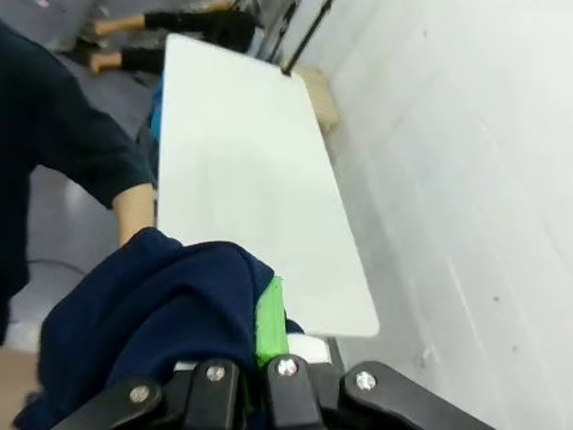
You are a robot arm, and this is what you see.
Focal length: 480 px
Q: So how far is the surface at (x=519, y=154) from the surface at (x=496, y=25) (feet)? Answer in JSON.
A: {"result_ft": 1.7}
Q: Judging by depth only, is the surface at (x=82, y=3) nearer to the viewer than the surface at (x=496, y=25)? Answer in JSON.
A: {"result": false}
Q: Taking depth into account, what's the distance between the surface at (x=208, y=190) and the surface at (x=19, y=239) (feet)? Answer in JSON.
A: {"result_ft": 1.7}
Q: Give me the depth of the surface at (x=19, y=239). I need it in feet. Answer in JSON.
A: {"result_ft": 2.9}
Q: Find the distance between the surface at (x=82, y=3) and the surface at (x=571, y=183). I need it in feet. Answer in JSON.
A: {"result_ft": 8.6}
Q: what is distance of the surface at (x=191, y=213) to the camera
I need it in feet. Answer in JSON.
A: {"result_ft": 3.9}
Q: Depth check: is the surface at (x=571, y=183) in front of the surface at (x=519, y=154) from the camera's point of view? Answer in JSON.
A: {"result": true}
